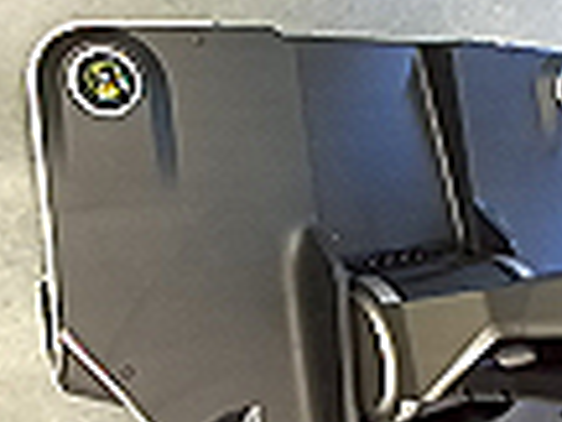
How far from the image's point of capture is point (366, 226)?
49.6 cm

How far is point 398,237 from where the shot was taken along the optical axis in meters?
0.508

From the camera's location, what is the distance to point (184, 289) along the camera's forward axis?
406 mm

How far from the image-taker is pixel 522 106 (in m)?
0.552

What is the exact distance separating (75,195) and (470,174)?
40.1 centimetres

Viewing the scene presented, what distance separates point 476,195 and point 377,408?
0.879ft

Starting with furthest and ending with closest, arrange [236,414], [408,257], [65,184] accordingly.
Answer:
[408,257]
[65,184]
[236,414]

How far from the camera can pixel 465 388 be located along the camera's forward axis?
326 millimetres

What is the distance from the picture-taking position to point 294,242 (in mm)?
432

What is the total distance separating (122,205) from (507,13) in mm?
872

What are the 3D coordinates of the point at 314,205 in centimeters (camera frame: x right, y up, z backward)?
(3.3, 0.5, -44.7)

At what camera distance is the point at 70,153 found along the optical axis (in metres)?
0.389

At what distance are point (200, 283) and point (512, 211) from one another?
37.1 cm

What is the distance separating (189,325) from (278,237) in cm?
10.7

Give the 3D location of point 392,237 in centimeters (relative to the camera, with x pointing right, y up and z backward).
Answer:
(12.2, -2.9, -50.6)

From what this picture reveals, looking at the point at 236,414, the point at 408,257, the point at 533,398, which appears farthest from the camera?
the point at 408,257

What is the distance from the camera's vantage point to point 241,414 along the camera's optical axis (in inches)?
4.24

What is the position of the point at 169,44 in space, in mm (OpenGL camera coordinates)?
(-96, 144, -422)

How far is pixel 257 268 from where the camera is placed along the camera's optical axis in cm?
42.3

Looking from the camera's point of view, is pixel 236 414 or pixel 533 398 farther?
pixel 533 398

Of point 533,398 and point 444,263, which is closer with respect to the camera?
point 533,398

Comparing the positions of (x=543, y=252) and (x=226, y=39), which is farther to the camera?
(x=543, y=252)

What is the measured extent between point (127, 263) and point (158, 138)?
107 millimetres
